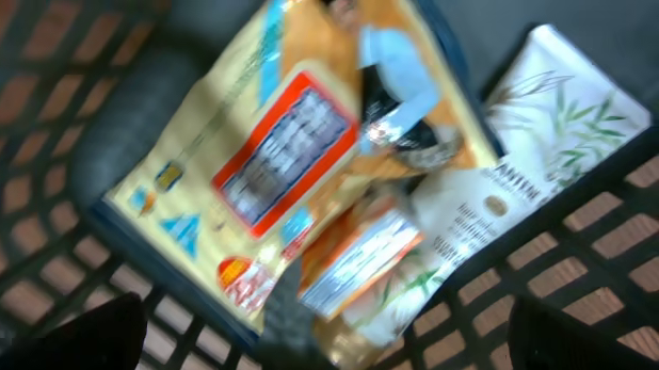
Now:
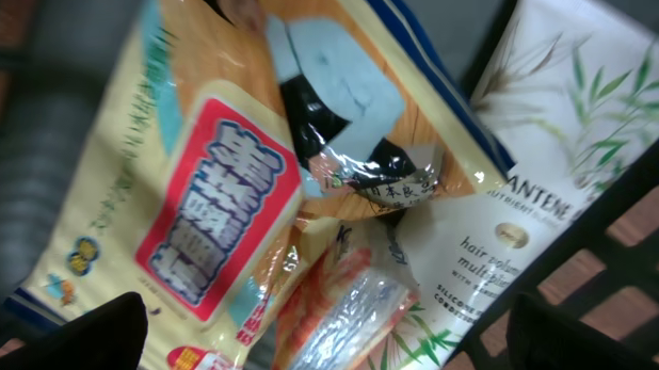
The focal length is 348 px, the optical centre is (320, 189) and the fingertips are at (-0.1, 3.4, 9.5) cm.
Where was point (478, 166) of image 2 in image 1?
[481, 149]
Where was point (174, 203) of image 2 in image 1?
[254, 144]
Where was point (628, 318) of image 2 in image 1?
[559, 281]
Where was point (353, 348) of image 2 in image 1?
[369, 269]
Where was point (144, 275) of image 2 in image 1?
[216, 196]
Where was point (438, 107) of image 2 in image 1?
[462, 103]
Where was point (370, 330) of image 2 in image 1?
[384, 257]
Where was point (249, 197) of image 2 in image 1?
[315, 146]
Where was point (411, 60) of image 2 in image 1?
[450, 69]
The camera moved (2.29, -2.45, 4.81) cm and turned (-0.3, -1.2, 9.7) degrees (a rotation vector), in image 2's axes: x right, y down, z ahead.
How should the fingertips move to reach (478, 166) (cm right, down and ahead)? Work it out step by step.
Same point in image 1: (481, 149)
Lens distortion: small
Without the rotation = (481, 149) rotated by (0.3, 1.2, -9.7) degrees = (481, 119)
Parallax in y = 119 - 166 = -47 px
Pixels from centre = 119 - 189 = -70 px
Depth = (focal length * move down - pixels from centre * move ahead) / parallax = (348 * (-2.45) - (-70) * 4.81) / (-47) = (-852.6 - (-336.7)) / (-47) = -515.9 / (-47) = 11.0 cm
Right of the camera = (x - centre x) * depth / focal length = (478 - 320) * 11.0 / 348 = 5.0 cm
Down from the camera = (y - centre y) * depth / focal length = (166 - 189) * 11.0 / 348 = -0.7 cm
From the fingertips = (right, down, depth) - fingertips = (5.0, -0.7, 11.0) - (-0.1, 3.4, 9.5) = (5.1, -4.1, 1.5) cm
Is that point where the fingertips would close? no
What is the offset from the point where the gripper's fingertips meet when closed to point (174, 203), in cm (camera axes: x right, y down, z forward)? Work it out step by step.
Same point in image 1: (254, 144)
Lens distortion: small
Without the rotation = (254, 144) rotated by (0.3, 1.2, -9.7) degrees = (255, 153)
Parallax in x = 255 - 174 = 81 px
Pixels from centre = 255 - 320 = -65 px
Depth = (focal length * move right - pixels from centre * move ahead) / parallax = (348 * 2.29 - (-65) * 4.81) / 81 = (796.92 - (-312.65)) / 81 = 1109.57 / 81 = 13.7 cm
Right of the camera = (x - centre x) * depth / focal length = (174 - 320) * 13.7 / 348 = -5.7 cm
Down from the camera = (y - centre y) * depth / focal length = (203 - 189) * 13.7 / 348 = 0.6 cm
From the fingertips = (right, down, depth) - fingertips = (-5.7, 0.6, 13.7) - (-0.1, 3.4, 9.5) = (-5.6, -2.8, 4.2) cm
Is that point where the fingertips would close? no
